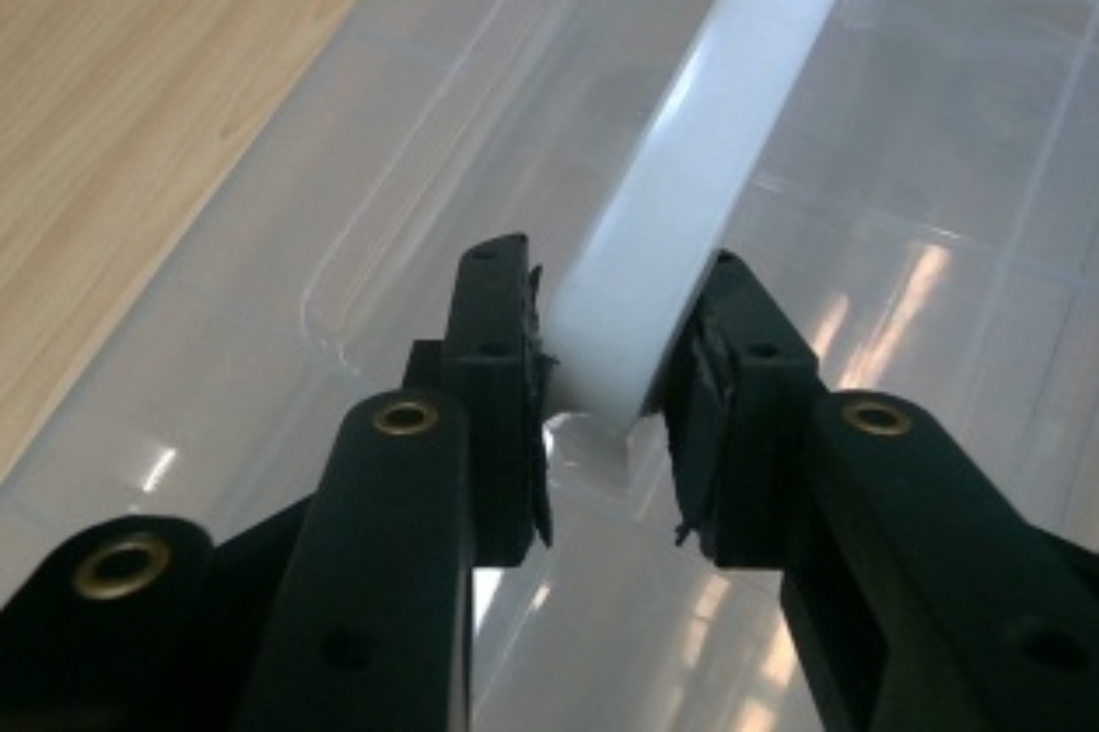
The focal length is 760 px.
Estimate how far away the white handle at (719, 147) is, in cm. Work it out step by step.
Real span ≈ 1.4 cm
Edge pixels: (656, 117), (754, 164)
Span in pixels = √((754 - 656)² + (164 - 117)²) = 109 px
Depth = focal length × real span / span in pixels = 760 × 1.4 / 109 = 9.8 cm
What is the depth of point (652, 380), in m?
0.094
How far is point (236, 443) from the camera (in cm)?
30.9
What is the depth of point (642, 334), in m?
0.094
